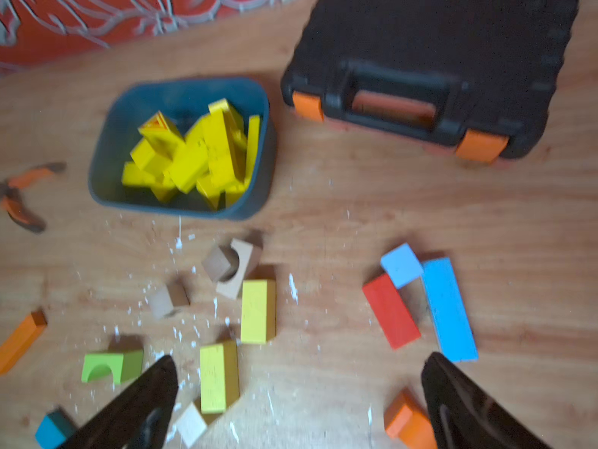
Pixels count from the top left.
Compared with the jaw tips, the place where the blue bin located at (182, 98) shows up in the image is higher.
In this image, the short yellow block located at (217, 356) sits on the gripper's left.
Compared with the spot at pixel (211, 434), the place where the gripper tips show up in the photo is higher.
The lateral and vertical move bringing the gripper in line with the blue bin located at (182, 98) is 17.5 cm left and 7.3 cm up.
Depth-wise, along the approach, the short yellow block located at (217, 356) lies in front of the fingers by 12.3 cm.
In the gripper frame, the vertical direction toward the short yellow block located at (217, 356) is down.
